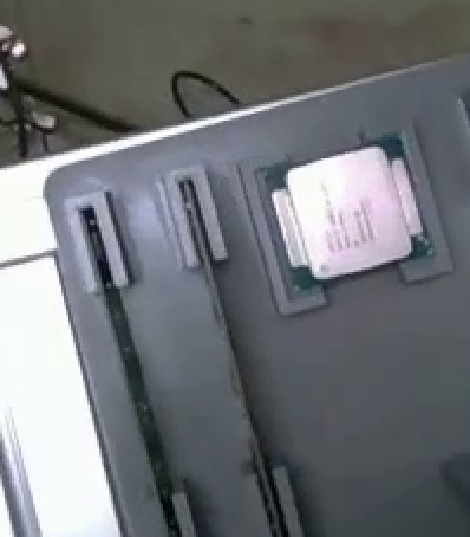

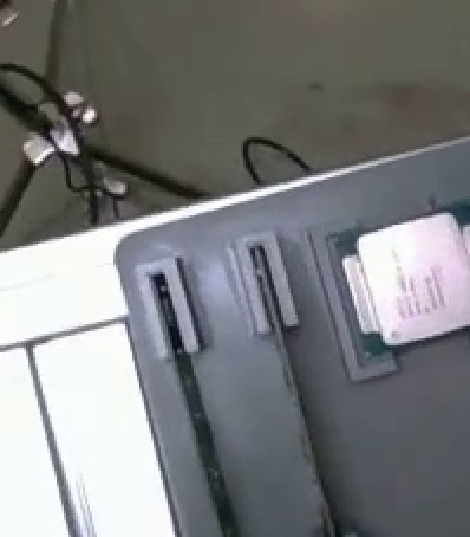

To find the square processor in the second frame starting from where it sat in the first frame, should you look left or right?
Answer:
right
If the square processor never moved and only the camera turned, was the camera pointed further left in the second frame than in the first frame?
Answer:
yes
